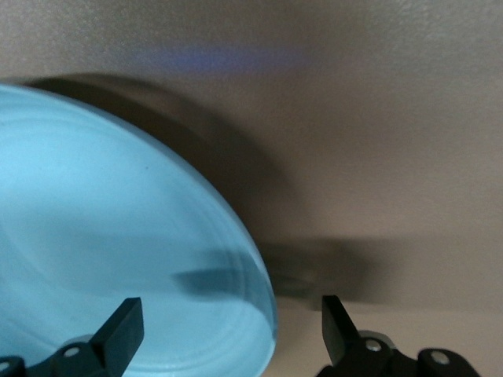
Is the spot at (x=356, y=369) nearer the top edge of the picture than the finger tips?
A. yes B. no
B
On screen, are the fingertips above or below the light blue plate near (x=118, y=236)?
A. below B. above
A
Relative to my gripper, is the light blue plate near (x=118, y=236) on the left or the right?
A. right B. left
B
